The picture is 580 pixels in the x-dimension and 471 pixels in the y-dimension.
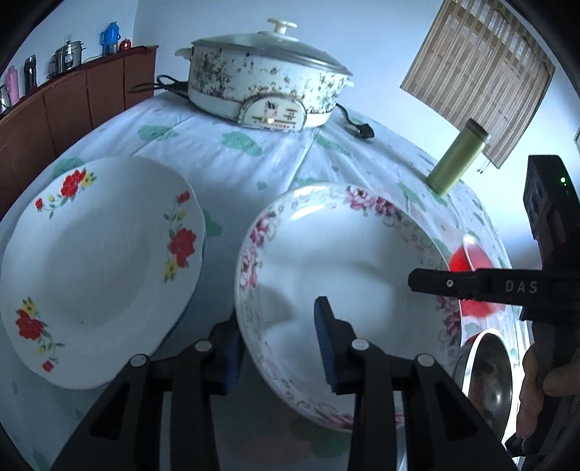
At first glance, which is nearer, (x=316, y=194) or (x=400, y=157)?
(x=316, y=194)

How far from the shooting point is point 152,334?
9.2cm

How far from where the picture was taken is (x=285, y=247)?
5.98 inches

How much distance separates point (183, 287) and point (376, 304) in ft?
0.462

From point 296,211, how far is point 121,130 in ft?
0.933

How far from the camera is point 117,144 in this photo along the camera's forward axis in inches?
7.89

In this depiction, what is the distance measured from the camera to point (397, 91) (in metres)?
1.159

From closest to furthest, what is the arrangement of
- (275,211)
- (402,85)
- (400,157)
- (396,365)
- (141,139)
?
(396,365), (275,211), (141,139), (400,157), (402,85)

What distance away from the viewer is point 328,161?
0.946ft

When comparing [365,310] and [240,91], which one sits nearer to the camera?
[365,310]

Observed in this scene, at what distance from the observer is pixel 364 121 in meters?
0.490

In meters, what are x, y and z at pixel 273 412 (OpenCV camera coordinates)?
(-0.006, 0.102, 0.109)

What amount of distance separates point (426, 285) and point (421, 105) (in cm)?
176.6

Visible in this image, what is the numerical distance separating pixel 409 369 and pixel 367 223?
14.0cm

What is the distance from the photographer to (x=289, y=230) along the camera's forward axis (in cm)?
15.6

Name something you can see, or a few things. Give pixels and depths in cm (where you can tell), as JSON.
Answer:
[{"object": "green flask", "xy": [456, 155], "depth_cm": 31.0}, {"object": "steel bowl", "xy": [489, 373]}, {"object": "glass lid", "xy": [266, 42]}, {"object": "floral cloth", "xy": [224, 151], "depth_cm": 23.7}, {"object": "brown cabinet", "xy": [54, 116]}]

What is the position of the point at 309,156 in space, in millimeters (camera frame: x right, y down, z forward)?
(35, -124, 282)

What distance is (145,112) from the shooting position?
0.842 feet
